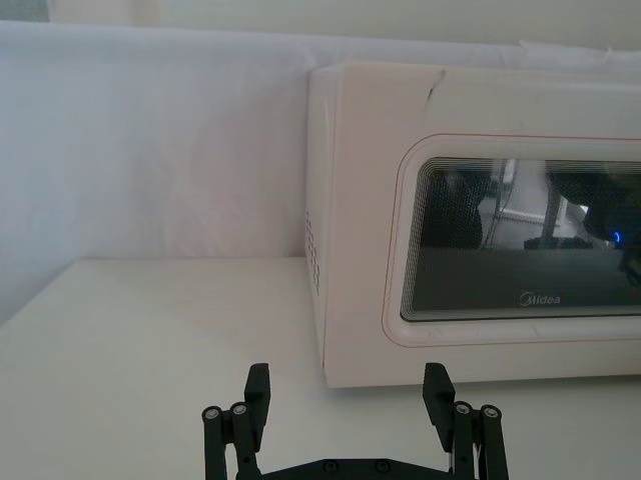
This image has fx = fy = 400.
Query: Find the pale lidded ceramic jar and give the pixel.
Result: No pale lidded ceramic jar visible
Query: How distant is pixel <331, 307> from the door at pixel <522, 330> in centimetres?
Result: Approximately 15.3 cm
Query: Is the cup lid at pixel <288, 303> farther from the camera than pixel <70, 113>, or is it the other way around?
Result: No cup lid visible
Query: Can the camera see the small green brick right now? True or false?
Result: False
